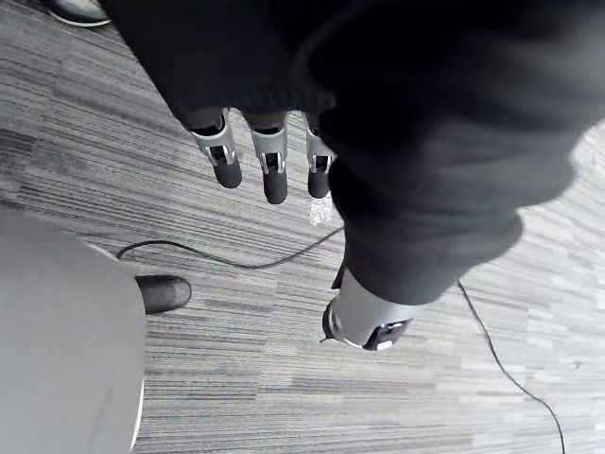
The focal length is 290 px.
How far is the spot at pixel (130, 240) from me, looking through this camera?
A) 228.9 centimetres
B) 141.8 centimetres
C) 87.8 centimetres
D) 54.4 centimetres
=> D
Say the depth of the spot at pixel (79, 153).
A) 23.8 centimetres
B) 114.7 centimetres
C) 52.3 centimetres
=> C
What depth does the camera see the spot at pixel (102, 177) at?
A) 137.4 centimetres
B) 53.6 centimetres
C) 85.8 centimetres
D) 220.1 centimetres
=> B
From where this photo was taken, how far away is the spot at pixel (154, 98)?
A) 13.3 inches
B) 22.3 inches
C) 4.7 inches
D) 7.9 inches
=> B
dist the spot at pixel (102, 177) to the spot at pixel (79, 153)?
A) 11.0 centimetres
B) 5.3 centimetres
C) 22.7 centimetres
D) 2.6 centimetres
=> B
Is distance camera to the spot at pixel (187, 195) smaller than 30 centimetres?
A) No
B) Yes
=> A
